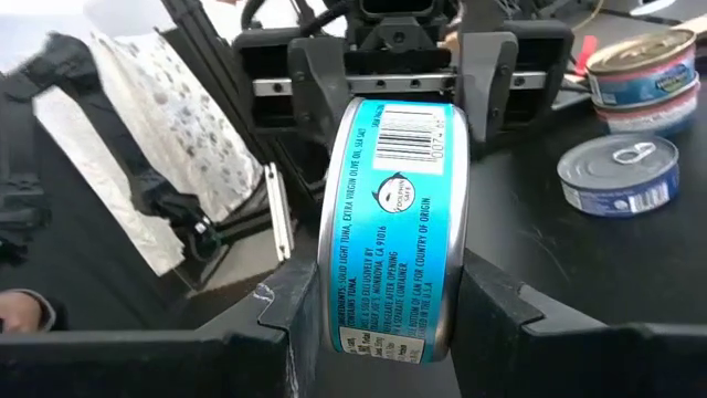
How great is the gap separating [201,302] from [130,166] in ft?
6.621

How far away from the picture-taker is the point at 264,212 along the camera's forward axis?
0.663 meters

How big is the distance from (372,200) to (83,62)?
0.657 m

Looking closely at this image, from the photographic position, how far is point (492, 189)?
0.423 meters

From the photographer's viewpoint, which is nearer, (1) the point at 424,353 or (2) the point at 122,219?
(1) the point at 424,353

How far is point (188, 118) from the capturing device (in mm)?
2826

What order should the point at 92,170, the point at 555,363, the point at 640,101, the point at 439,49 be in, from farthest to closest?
the point at 92,170 > the point at 640,101 > the point at 439,49 > the point at 555,363

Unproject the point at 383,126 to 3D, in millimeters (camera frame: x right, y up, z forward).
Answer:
(9, 19, 97)

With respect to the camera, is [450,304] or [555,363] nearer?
[555,363]

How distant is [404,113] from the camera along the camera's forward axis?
101 millimetres

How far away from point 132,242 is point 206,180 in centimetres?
68.8

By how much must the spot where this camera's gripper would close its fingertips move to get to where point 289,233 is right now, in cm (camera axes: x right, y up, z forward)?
(-10.2, -3.8, 43.3)

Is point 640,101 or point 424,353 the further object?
point 640,101

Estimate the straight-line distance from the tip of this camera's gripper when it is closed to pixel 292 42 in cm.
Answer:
12.9

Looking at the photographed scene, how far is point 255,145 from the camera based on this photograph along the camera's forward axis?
562 mm

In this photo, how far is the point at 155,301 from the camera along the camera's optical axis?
234.2 centimetres

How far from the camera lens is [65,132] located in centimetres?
209.7

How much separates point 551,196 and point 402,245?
1.106ft

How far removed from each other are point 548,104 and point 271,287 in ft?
0.669

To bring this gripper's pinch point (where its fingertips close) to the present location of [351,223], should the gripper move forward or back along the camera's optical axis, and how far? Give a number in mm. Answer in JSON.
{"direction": "back", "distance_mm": 20}

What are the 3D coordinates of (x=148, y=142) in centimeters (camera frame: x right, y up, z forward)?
(-141.1, 37.7, 250.0)

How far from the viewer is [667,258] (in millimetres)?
251

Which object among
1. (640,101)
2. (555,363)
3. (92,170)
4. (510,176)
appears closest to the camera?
(555,363)

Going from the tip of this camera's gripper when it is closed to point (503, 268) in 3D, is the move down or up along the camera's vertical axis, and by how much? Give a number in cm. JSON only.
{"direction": "down", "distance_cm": 4.4}

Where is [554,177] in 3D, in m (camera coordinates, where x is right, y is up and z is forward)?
(0.218, 0.020, 0.387)

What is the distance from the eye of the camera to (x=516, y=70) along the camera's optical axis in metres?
0.205
